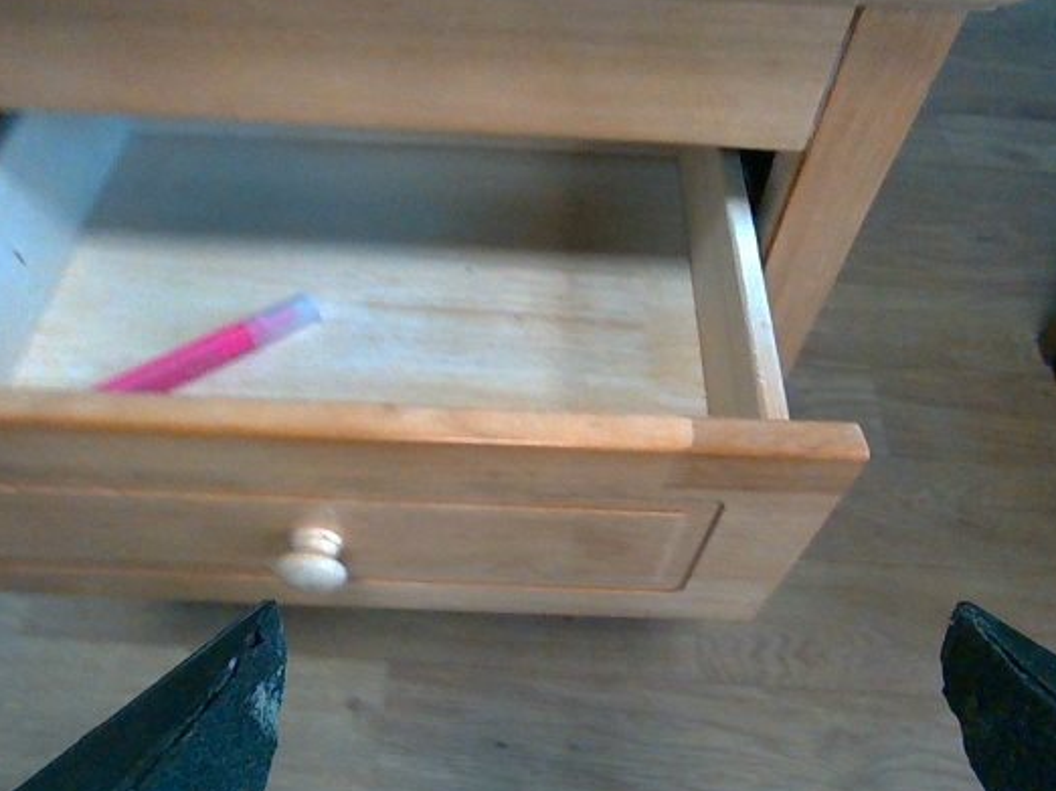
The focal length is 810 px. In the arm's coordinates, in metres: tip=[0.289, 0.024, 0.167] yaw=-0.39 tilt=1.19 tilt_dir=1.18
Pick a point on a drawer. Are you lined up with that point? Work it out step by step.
Drawer: pixel (551, 450)
Spot straight below the gripper: below the image
Error right in the image ≈ -0.002 m
Error up in the image ≈ 0.104 m
Image right, in the arm's axes = (cos(yaw), sin(yaw)) = (cos(-0.39), sin(-0.39)) = (0.925, -0.380)
Image up, in the arm's axes = (-sin(yaw), cos(yaw)) = (0.380, 0.925)
Move = error right * image right + error up * image up = -0.002 * (0.925, -0.380) + 0.104 * (0.380, 0.925) = (0.038, 0.097) m
New position = tip + move = (0.289, 0.024) + (0.038, 0.097) = (0.327, 0.121) m
Distance to move = sqrt(0.038^2 + 0.097^2) = 0.104 m
Lined up (within 0.02 m)? 0.104 >= 0.02, so no
